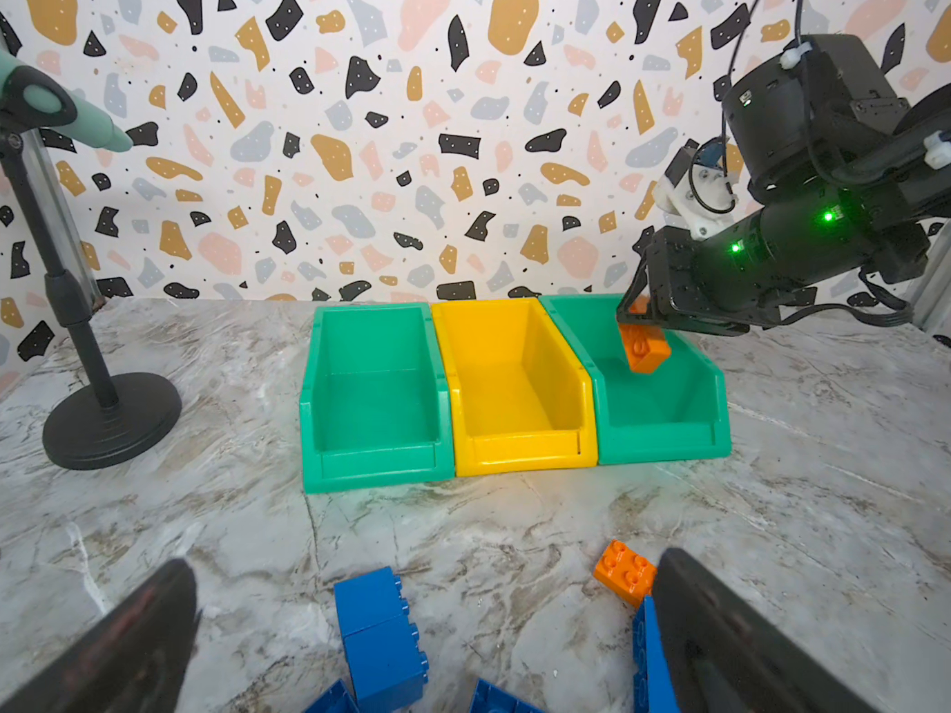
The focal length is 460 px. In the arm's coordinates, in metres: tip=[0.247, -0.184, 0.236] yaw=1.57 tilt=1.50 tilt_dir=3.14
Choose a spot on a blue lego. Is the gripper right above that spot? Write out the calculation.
Blue lego: pixel (378, 629)
Going straight down, the gripper lands: below the picture
Gap right in the picture ~ -0.014 m
Gap up in the picture ~ 0.092 m
Picture right, in the arm's axes = (cos(yaw), sin(yaw)) = (cos(1.57), sin(1.57)) = (0.001, 1.000)
Picture up, in the arm's axes = (-sin(yaw), cos(yaw)) = (-1.000, 0.001)
Move = gap right * picture right + gap up * picture up = -0.014 * (0.001, 1.000) + 0.092 * (-1.000, 0.001) = (-0.092, -0.014) m
New position = tip + move = (0.247, -0.184) + (-0.092, -0.014) = (0.155, -0.198) m
Length of the move = sqrt((-0.092)**2 + (-0.014)**2) = 0.093 m
Lined up (within 0.02 m)? 0.093 >= 0.02, so no
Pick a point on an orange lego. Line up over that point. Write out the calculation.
Orange lego: pixel (646, 347)
Going straight down, the gripper lands: below the picture
Gap right in the picture ~ 0.215 m
Gap up in the picture ~ 0.300 m
Picture right, in the arm's axes = (cos(yaw), sin(yaw)) = (cos(1.57), sin(1.57)) = (0.001, 1.000)
Picture up, in the arm's axes = (-sin(yaw), cos(yaw)) = (-1.000, 0.001)
Move = gap right * picture right + gap up * picture up = 0.215 * (0.001, 1.000) + 0.300 * (-1.000, 0.001) = (-0.300, 0.215) m
New position = tip + move = (0.247, -0.184) + (-0.300, 0.215) = (-0.053, 0.031) m
Length of the move = sqrt((-0.300)**2 + 0.215**2) = 0.369 m
Already lined up (within 0.02 m)? 0.369 >= 0.02, so no
